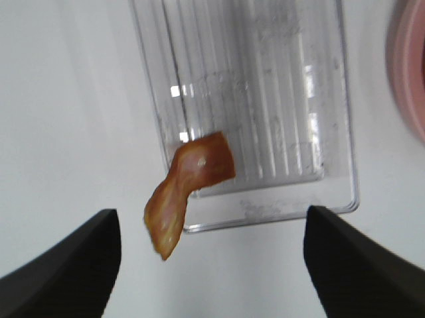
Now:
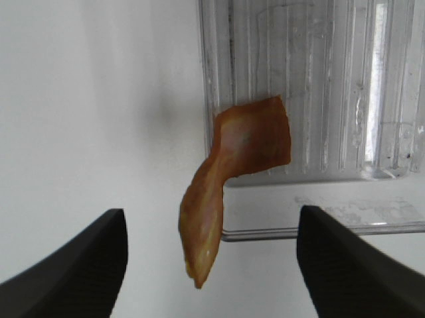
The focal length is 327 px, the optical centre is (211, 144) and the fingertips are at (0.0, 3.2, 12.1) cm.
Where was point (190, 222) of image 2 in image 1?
[152, 220]
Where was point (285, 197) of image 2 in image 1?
[234, 201]
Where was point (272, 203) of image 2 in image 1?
[225, 205]
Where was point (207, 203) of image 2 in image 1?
[166, 208]
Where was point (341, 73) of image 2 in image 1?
[262, 113]
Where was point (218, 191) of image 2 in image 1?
[178, 200]
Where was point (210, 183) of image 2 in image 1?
[168, 195]
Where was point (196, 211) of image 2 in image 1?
[156, 213]
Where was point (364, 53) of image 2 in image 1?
[276, 98]
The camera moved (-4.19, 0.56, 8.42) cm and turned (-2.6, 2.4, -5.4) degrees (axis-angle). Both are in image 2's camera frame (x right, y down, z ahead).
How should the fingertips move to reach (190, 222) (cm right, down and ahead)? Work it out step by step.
Same point in image 1: (152, 220)
Lens distortion: small
With the camera's turn undone = (152, 220) rotated by (2.6, -2.4, 5.4) degrees = (132, 199)
Parallax in x = 132 − 190 = -58 px
Pixels from centre = 132 − 211 = -79 px
Depth = (focal length × move right − pixels from centre × move ahead) / parallax = (327 × (-4.19) − (-79) × 8.42) / (-58) = (-1370.13 − (-665.18)) / (-58) = -704.95 / (-58) = 12.2 cm
Right of the camera = (x − centre x) × depth / focal length = (190 − 211) × 12.2 / 327 = -0.8 cm
Down from the camera = (y − centre y) × depth / focal length = (222 − 144) × 12.2 / 327 = 2.9 cm
From the fingertips = (right, down, depth) − fingertips = (-0.8, 2.9, 12.2) − (0.0, 3.2, 12.1) = (-0.8, -0.3, 0.1) cm
Between the fingers? yes
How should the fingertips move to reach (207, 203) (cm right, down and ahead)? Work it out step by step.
Same point in image 1: (166, 208)
Lens distortion: small
With the camera's turn undone = (166, 208) rotated by (2.6, -2.4, 5.4) degrees = (147, 188)
Parallax in x = 147 − 207 = -60 px
Pixels from centre = 147 − 211 = -64 px
Depth = (focal length × move right − pixels from centre × move ahead) / parallax = (327 × (-4.19) − (-64) × 8.42) / (-60) = (-1370.13 − (-538.88)) / (-60) = -831.25 / (-60) = 13.9 cm
Right of the camera = (x − centre x) × depth / focal length = (207 − 211) × 13.9 / 327 = -0.2 cm
Down from the camera = (y − centre y) × depth / focal length = (203 − 144) × 13.9 / 327 = 2.5 cm
From the fingertips = (right, down, depth) − fingertips = (-0.2, 2.5, 13.9) − (0.0, 3.2, 12.1) = (-0.2, -0.7, 1.8) cm
Between the fingers? no
